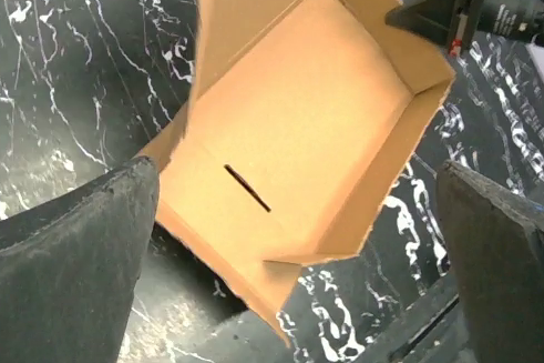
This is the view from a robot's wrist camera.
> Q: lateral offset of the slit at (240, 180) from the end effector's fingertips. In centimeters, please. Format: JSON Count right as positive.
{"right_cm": -5.6}
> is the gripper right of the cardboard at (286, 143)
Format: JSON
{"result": true}
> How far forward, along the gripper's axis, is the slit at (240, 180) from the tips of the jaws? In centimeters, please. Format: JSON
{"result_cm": 15.7}
